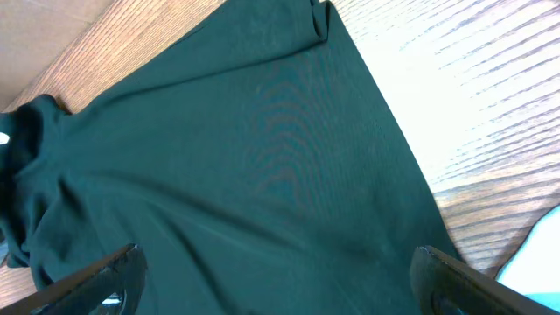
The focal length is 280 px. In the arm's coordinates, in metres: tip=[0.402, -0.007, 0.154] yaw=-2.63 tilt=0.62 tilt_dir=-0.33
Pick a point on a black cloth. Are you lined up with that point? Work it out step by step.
Black cloth: at (232, 163)
Where the gripper would land if it went straight down: (359, 200)
Error right in the picture ≈ -0.132 m
Error up in the picture ≈ 0.031 m
Picture right, in the arm's axes = (cos(yaw), sin(yaw)) = (cos(-2.63), sin(-2.63)) = (-0.872, -0.490)
Picture up, in the arm's axes = (-sin(yaw), cos(yaw)) = (0.490, -0.872)
Move = error right × picture right + error up × picture up = -0.132 × (-0.872, -0.490) + 0.031 × (0.490, -0.872) = (0.130, 0.038) m
New position = tip + move = (0.402, -0.007) + (0.130, 0.038) = (0.532, 0.031) m
Length of the move = √(0.130² + 0.038²) = 0.135 m
Lined up (within 0.02 m)? 0.135 ≥ 0.02, so no
